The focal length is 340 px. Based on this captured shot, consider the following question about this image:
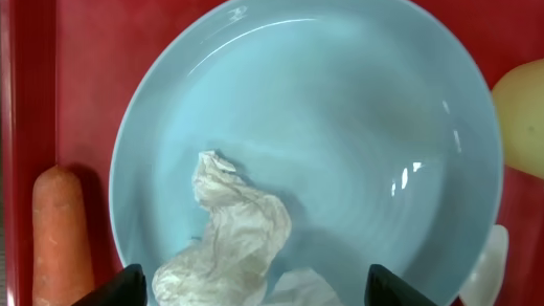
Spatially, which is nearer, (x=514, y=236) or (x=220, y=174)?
(x=220, y=174)

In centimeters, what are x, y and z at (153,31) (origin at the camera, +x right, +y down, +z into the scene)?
(-5.3, -5.4, 15.0)

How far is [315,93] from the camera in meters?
0.165

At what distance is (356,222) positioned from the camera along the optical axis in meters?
0.180

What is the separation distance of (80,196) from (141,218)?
0.091 ft

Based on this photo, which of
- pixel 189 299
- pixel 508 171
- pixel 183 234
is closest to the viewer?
pixel 189 299

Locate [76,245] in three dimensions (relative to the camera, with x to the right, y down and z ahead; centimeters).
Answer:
(-8.3, 3.9, 13.9)

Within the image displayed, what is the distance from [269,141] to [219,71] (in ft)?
0.132

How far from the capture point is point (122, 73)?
0.490ft

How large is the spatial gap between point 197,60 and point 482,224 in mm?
163

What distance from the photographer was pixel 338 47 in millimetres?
161

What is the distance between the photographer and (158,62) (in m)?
0.131

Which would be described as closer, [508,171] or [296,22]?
[296,22]

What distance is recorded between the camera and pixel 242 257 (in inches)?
6.22

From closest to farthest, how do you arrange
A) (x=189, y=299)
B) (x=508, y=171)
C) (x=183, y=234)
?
(x=189, y=299) → (x=183, y=234) → (x=508, y=171)

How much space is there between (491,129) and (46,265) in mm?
209

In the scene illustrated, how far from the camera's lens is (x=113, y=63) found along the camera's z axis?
5.83 inches

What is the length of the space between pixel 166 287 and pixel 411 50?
154 mm

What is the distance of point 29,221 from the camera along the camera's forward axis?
0.453 feet

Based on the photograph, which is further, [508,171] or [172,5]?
[508,171]

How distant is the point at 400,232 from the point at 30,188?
0.180m

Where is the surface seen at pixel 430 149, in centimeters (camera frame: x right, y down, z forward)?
(8.2, -0.2, 17.9)

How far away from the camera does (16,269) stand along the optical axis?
0.447 feet
